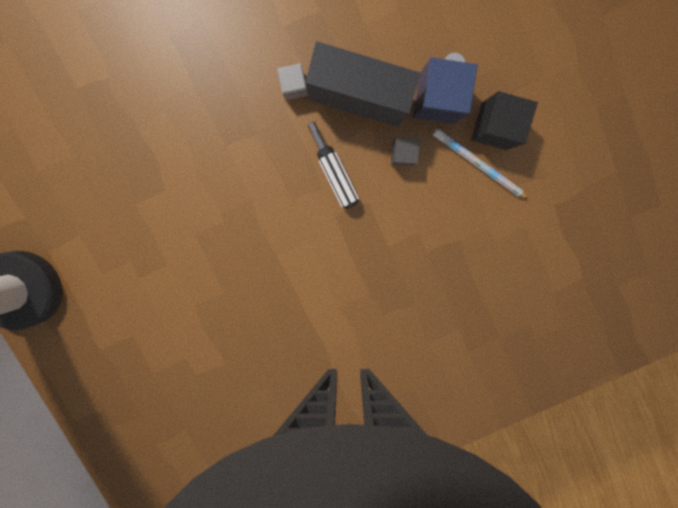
Less than 36 inches between the lens and the screwdriver at (334, 170)? Return a boolean.
Answer: true
Less than 30 inches between the lens and the pencil at (479, 163)? Return a boolean.
Answer: true
Less than 100 inches between the lens and the point at (477, 449)? Return a boolean.
Answer: true
Less than 9.6 inches between the lens and the cube at (445, 90)? Return a boolean.
Answer: false
Less than 21 inches between the lens and the block at (405, 151)? Return a boolean.
Answer: true
